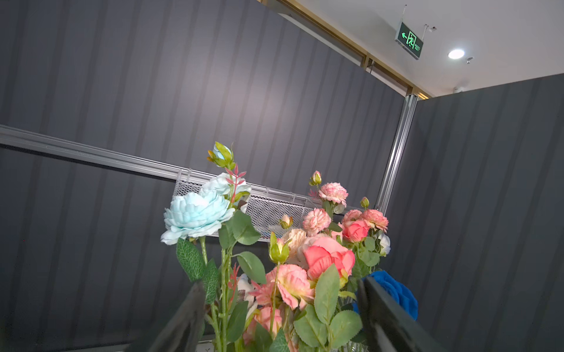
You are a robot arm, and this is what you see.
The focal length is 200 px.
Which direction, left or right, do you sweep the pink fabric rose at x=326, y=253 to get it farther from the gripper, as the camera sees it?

right

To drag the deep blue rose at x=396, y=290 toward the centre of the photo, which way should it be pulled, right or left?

left

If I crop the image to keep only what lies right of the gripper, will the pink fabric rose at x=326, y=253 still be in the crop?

yes

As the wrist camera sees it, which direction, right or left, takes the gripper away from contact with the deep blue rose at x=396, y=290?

left

